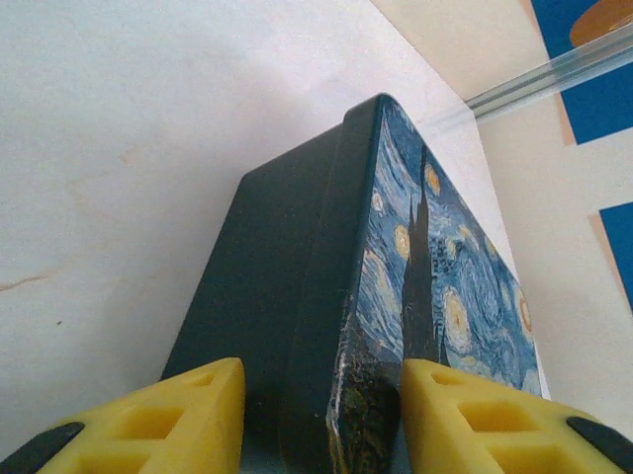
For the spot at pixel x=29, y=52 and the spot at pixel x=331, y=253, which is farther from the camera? spot at pixel x=29, y=52
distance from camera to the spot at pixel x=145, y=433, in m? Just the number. 0.072
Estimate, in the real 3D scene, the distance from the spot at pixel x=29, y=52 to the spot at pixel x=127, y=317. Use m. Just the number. 0.088
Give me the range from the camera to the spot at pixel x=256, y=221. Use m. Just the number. 0.145
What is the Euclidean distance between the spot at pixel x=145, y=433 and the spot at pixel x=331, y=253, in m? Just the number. 0.055
